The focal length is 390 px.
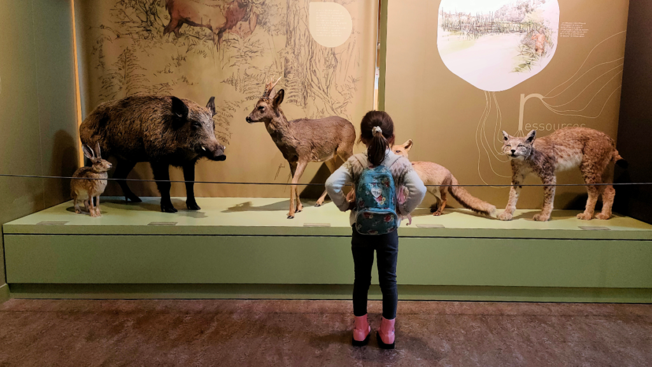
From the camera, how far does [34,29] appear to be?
2.70 m

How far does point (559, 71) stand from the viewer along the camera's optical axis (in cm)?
291

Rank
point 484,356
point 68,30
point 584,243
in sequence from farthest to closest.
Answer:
point 68,30, point 584,243, point 484,356

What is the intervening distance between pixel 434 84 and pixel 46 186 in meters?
3.03

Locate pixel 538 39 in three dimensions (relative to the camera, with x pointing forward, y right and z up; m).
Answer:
(2.88, 1.59, 1.07)

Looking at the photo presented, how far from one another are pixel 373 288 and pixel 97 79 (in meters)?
2.77

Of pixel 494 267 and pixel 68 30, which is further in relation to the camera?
pixel 68 30

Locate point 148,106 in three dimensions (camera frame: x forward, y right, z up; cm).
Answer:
(280, -129, 56)

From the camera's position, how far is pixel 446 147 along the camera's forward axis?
2998 millimetres

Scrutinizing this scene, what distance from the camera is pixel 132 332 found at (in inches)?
83.8

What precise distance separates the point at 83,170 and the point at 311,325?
6.19 feet

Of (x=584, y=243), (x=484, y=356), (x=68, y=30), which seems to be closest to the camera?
(x=484, y=356)

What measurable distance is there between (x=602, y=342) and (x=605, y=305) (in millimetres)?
594

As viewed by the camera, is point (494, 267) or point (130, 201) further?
point (130, 201)

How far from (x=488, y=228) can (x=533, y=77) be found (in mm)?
1267

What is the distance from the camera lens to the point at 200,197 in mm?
3355

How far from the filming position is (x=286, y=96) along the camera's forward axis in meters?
3.23

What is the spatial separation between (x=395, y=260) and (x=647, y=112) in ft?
7.51

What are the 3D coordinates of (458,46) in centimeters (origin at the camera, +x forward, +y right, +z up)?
(290, 100, 103)

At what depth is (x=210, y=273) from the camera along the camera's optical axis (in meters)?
2.52

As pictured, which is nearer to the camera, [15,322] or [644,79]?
[15,322]

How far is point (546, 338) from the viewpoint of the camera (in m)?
2.12

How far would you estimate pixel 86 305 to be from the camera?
8.07 ft
